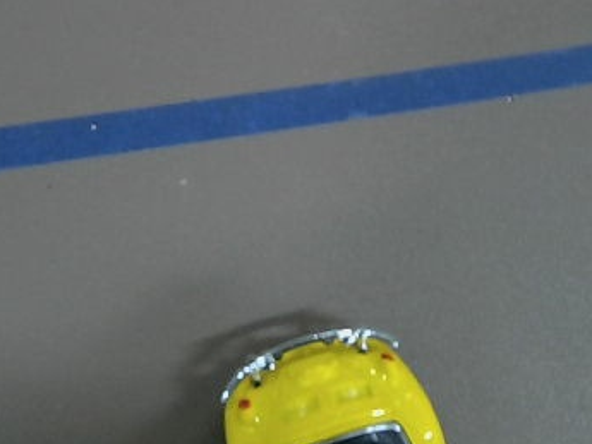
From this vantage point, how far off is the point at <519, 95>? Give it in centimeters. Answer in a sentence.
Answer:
The camera sees the point at <519, 95> at a depth of 20 cm.
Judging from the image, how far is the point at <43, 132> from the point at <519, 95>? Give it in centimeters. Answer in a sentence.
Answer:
distance from the point at <43, 132> to the point at <519, 95> is roughly 12 cm
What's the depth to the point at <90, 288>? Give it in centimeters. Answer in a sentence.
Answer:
Judging by eye, the point at <90, 288> is 18 cm from the camera.
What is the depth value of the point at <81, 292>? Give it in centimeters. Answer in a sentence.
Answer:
Measured from the camera, the point at <81, 292> is 18 cm away.
